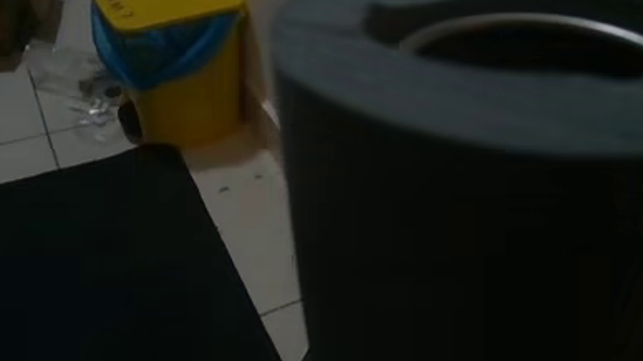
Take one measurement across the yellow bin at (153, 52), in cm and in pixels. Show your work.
True span ~ 21.8 cm
Edge pixels: (100, 52), (239, 52)
Apparent span = 239 - 100 = 139 px
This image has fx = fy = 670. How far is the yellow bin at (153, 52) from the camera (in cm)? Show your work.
Distance from the camera = focal length * true span / apparent span = 670 * 21.8 / 139 = 105.1 cm
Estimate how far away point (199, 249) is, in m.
0.98
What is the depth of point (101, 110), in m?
1.22
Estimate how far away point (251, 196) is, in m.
1.09
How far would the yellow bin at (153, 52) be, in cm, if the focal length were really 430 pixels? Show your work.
Distance from the camera = focal length * true span / apparent span = 430 * 21.8 / 139 = 67.4 cm
